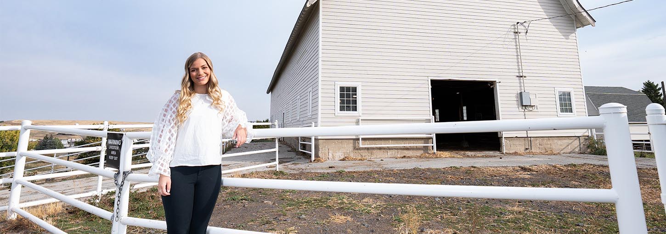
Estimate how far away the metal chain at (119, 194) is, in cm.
188.0
